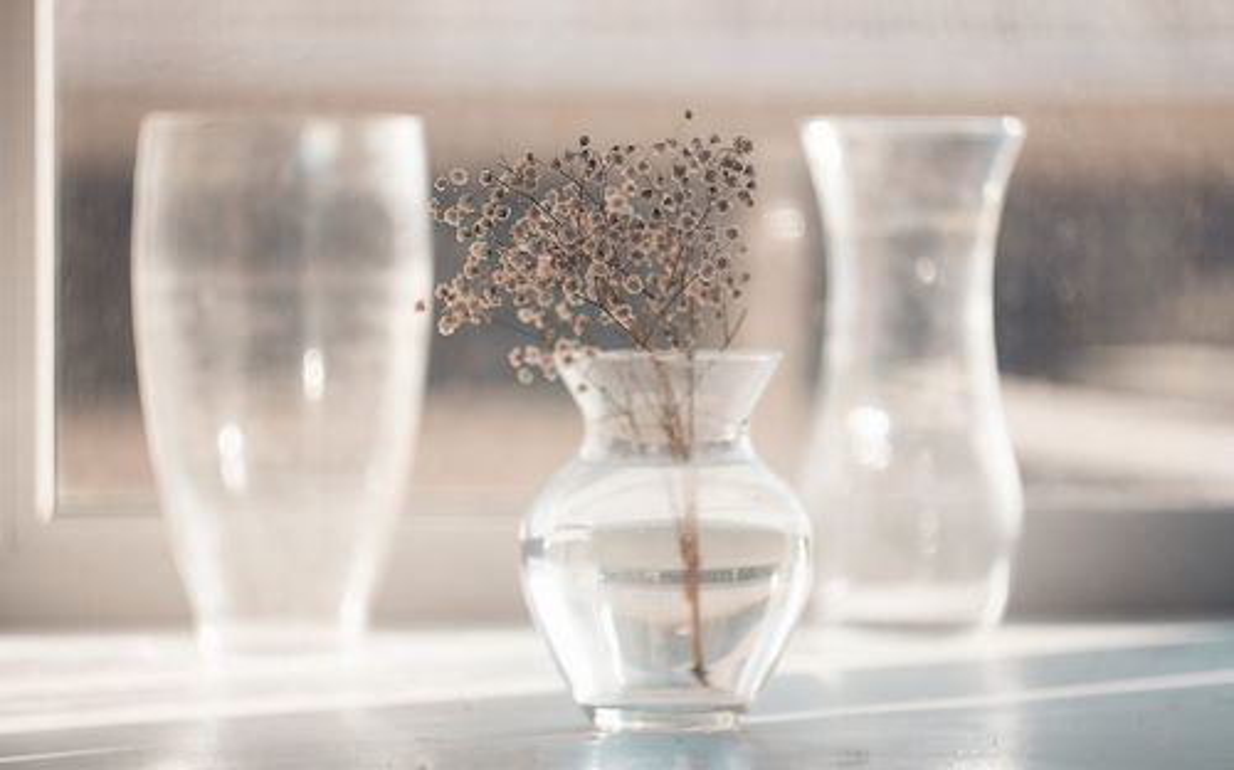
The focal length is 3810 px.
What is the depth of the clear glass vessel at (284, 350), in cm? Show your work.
Edge pixels: (287, 115), (287, 648)
Real span ≈ 22.5 cm
Apparent span = 648 - 115 = 533 px
Distance = focal length * real span / apparent span = 3810 * 22.5 / 533 = 160.8 cm
